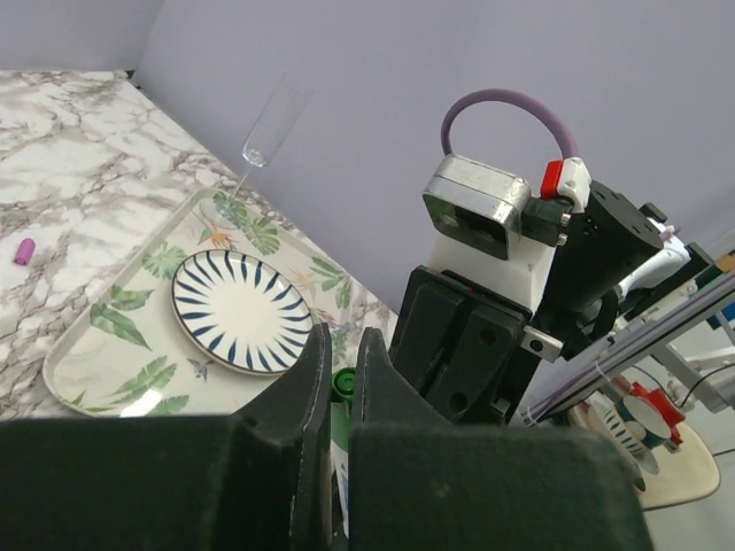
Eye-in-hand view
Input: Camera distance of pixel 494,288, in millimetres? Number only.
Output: 219
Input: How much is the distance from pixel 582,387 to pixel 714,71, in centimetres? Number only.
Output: 54.7
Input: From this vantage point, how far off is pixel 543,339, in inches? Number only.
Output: 8.1
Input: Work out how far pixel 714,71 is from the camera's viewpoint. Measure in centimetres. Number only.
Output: 64.9
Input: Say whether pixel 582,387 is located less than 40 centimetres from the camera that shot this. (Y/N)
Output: N
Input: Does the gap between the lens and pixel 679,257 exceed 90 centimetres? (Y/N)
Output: N
